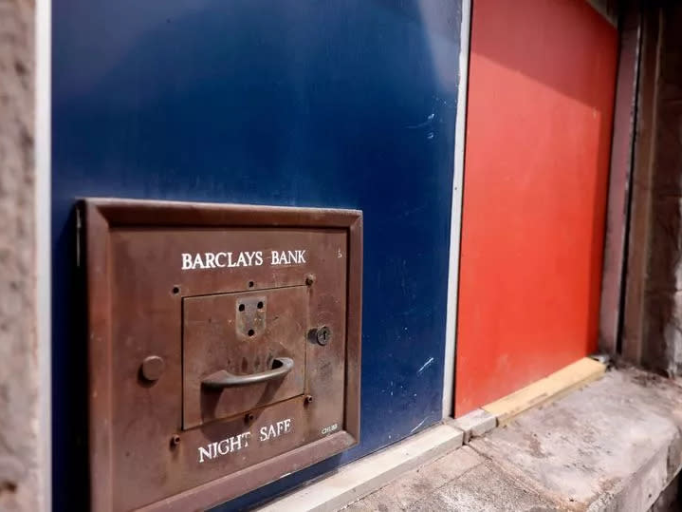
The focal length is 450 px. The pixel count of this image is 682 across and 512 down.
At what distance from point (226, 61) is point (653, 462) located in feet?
5.23

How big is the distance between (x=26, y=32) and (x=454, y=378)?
1.20m

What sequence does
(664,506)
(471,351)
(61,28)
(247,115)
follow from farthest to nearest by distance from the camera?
(664,506), (471,351), (247,115), (61,28)

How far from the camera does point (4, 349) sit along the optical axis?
1.50ft

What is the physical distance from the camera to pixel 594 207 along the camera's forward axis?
76.1 inches

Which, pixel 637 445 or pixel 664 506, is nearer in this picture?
pixel 637 445

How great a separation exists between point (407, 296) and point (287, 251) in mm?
404

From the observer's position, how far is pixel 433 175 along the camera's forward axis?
116cm

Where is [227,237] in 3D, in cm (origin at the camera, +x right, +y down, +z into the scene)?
(-19, -3, 77)

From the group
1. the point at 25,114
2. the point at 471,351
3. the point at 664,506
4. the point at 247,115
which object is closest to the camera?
the point at 25,114

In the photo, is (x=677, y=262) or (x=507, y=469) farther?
(x=677, y=262)

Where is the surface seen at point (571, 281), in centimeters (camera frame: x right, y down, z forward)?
(93, 10, 183)

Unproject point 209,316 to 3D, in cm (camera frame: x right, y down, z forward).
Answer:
(-22, 10, 75)

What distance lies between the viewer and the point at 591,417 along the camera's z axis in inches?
60.9

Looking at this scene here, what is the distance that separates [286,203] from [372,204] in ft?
0.77

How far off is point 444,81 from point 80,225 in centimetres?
91

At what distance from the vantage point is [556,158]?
1656mm

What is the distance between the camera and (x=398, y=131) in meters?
1.08

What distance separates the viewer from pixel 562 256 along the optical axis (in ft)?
5.73

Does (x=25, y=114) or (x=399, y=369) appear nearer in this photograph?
(x=25, y=114)

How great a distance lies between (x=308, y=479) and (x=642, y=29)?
2.28 meters

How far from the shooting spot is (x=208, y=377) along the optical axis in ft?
2.46

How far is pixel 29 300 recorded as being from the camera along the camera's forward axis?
1.56 feet
